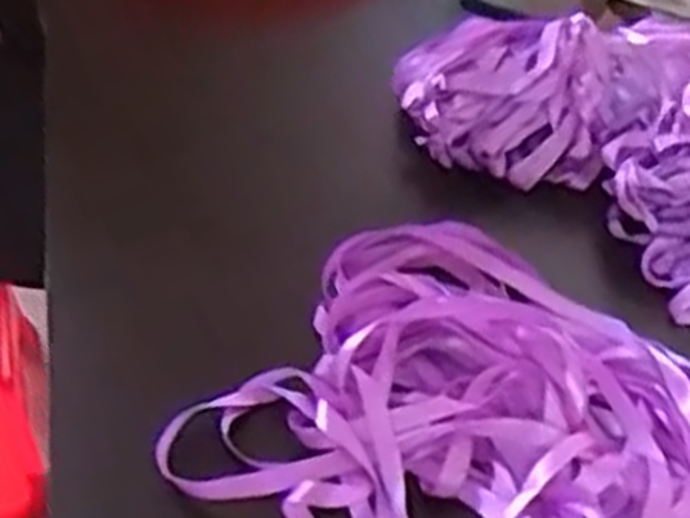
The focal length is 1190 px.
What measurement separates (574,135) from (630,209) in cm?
7.4

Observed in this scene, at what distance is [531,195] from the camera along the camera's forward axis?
2.266 ft

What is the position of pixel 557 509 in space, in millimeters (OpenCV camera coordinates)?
(86, 102, 477)

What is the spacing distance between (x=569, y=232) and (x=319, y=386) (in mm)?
214

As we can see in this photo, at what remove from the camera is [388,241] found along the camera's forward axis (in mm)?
617

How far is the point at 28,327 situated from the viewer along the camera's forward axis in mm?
1728

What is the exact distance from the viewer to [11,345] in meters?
1.717

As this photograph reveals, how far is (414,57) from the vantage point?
73.9 cm

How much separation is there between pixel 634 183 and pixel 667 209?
0.075 feet

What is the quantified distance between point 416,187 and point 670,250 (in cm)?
18.3

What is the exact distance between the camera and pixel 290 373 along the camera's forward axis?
54.9cm

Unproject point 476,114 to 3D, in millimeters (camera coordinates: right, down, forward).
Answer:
(76, -84, 687)

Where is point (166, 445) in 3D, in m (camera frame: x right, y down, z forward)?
(-0.078, 0.082, 0.524)

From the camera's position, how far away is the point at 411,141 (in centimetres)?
74.1

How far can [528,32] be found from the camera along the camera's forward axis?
70.9cm

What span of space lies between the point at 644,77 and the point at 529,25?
0.247 feet

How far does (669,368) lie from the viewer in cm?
53.6
